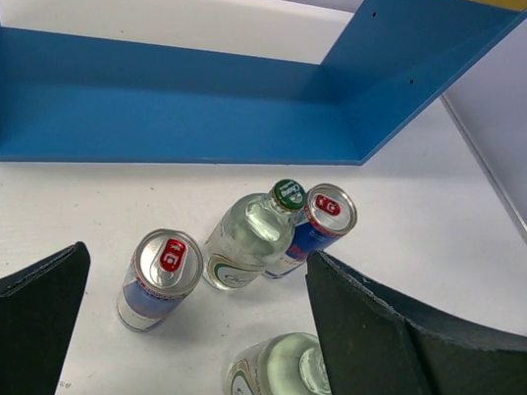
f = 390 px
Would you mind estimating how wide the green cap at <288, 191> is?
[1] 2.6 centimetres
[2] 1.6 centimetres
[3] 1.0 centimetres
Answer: 1
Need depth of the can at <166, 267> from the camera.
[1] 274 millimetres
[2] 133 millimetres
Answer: 1
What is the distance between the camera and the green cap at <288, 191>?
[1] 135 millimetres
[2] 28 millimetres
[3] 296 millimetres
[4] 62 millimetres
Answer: 3
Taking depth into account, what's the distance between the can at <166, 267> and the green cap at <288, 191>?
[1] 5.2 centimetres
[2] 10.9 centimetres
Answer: 2
